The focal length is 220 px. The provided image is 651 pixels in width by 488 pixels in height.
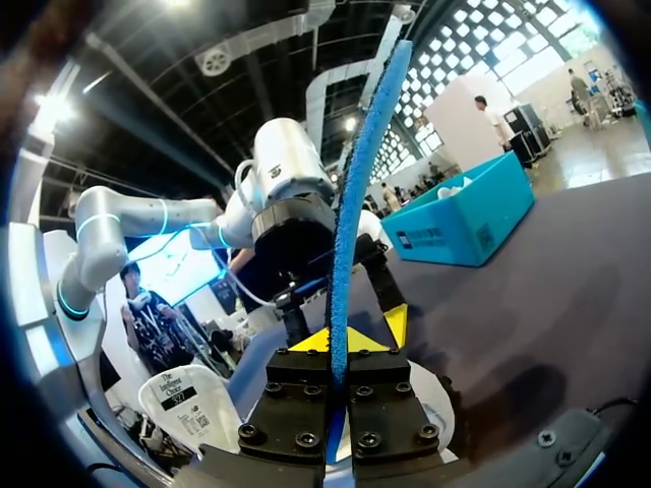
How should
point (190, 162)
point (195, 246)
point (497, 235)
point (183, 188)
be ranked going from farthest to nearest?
point (183, 188)
point (190, 162)
point (195, 246)
point (497, 235)

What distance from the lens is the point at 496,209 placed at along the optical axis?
0.334 metres

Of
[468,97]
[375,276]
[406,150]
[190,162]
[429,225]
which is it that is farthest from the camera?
[406,150]

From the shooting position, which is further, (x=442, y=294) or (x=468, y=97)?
(x=468, y=97)

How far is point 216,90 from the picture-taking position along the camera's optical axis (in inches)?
128.81

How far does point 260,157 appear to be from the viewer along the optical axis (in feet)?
0.904

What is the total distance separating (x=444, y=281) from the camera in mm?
379

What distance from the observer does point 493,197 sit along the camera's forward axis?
0.333m

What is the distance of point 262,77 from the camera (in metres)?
3.626

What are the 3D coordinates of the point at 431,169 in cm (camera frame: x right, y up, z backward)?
(314.0, 276.7, -649.9)

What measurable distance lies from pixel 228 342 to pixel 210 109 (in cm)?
518.0

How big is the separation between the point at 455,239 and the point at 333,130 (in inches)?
308.01

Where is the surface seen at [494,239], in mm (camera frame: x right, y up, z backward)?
(295, 20, -332)

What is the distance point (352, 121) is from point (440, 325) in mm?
8048

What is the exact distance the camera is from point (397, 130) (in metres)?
6.806

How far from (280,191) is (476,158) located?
5.996m

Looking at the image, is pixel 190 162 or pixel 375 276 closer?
pixel 375 276

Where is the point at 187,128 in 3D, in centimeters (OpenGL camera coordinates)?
(-381.4, 304.1, -369.8)

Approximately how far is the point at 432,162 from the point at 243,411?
7691 millimetres

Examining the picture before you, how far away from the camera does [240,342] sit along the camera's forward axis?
130.75 inches

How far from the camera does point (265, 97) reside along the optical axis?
4278 millimetres

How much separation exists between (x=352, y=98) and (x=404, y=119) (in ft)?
6.547

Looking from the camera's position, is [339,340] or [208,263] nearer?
[339,340]
